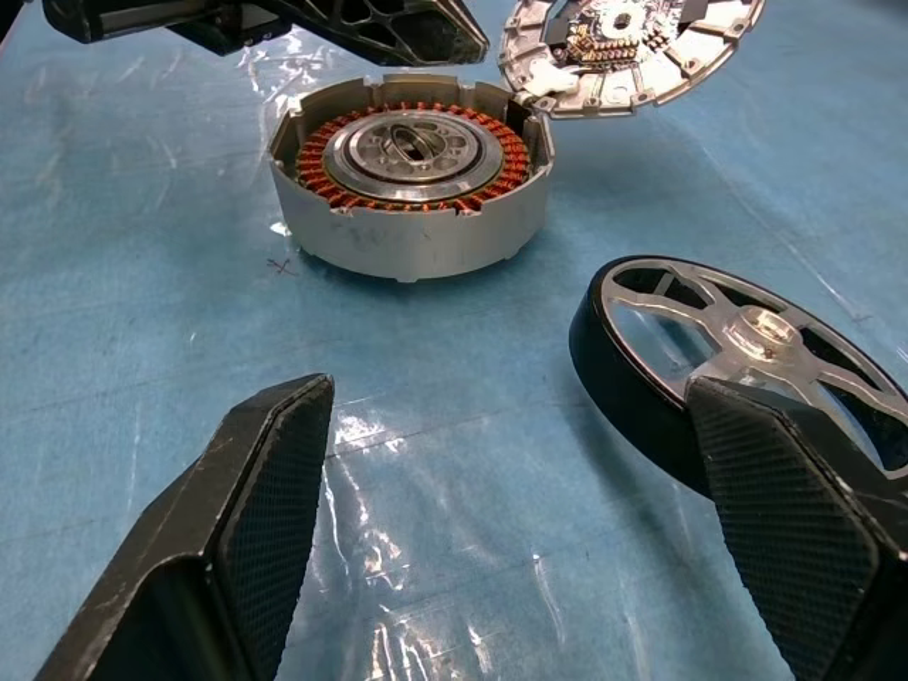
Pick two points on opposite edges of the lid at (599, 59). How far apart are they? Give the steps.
True span ≈ 8.1 cm
Edge pixels: (500, 59), (725, 59)
Span in pixels = 725 - 500 = 225 px
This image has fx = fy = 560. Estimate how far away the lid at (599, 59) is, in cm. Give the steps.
Distance from the camera = focal length * true span / span in pixels = 560 * 8.1 / 225 = 20.2 cm
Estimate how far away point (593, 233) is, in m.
0.212
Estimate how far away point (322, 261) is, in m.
0.201
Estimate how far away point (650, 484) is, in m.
0.145
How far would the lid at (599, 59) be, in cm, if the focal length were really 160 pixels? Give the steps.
Distance from the camera = focal length * true span / span in pixels = 160 * 8.1 / 225 = 5.8 cm
